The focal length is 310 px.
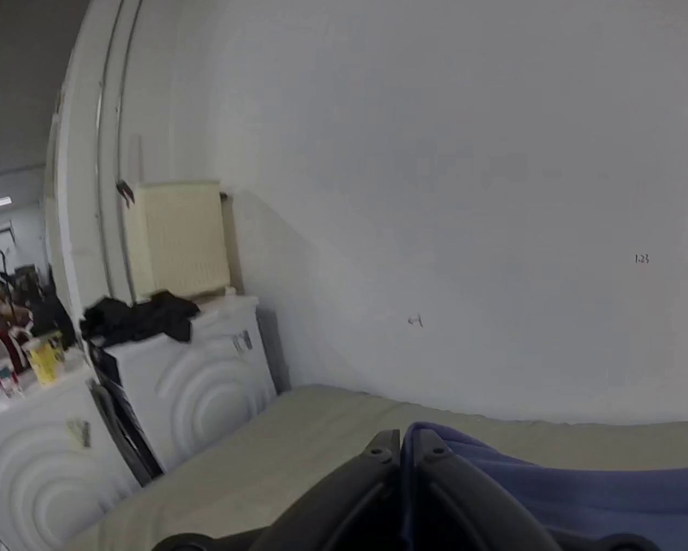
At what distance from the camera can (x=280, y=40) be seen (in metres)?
0.995

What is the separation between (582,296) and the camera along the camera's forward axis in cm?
61.1

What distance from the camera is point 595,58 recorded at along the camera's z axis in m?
0.465

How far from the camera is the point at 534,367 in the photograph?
709 millimetres

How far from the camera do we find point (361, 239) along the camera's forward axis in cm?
95.6

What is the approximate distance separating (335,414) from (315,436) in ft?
0.356

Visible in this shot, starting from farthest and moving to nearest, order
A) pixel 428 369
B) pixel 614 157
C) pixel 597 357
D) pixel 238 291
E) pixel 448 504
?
pixel 238 291 → pixel 428 369 → pixel 597 357 → pixel 614 157 → pixel 448 504

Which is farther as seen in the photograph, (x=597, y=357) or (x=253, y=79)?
(x=253, y=79)

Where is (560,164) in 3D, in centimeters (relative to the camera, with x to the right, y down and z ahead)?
(50.6, -28.2, 59.0)

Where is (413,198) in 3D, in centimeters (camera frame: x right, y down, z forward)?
(18.8, -21.8, 83.2)

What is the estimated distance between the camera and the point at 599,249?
22.37 inches

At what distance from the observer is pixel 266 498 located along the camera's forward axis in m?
0.563

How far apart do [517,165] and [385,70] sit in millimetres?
484

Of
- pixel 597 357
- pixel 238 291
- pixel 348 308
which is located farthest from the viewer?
pixel 238 291

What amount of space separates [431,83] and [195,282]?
1077mm

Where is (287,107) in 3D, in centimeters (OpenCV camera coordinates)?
(-22.8, -61.0, 102.8)

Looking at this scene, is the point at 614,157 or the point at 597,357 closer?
the point at 614,157

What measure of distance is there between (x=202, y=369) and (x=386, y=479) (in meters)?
1.038

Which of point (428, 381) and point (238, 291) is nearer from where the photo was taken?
point (428, 381)

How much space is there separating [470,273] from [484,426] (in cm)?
41.9

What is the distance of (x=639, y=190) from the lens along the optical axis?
481 mm

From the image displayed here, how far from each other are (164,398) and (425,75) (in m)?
1.214

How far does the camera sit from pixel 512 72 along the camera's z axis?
0.603 m
